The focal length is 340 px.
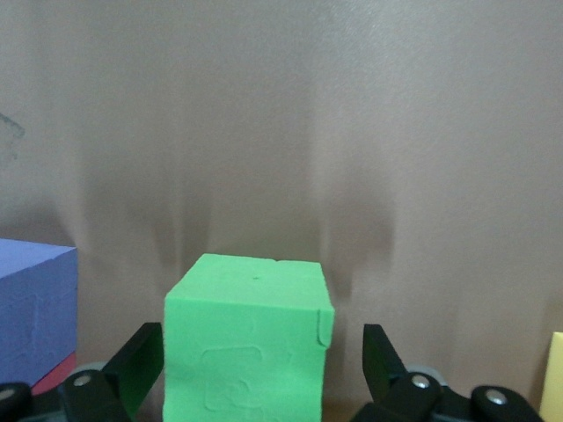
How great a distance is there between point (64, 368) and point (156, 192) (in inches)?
4.27

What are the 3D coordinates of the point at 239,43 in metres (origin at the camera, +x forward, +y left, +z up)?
(0.162, 0.021, 0.082)

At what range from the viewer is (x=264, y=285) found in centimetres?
14.0

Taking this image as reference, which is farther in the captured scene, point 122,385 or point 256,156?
point 256,156

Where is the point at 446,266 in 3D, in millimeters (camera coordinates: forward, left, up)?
(177, -84, -27)

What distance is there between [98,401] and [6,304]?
82 millimetres

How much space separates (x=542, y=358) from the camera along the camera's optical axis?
183 mm

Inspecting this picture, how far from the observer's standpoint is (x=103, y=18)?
162 millimetres

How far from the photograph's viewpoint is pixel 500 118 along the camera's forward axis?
16.5 cm

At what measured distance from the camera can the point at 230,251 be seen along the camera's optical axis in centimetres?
17.8

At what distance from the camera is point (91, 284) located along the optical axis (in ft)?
0.601

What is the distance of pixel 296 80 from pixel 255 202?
0.063m

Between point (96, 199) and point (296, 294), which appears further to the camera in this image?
point (96, 199)

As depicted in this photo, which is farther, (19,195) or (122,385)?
(19,195)

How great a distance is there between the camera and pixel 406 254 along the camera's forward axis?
176 mm

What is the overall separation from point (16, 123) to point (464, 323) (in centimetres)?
25.4

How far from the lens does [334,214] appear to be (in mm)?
174
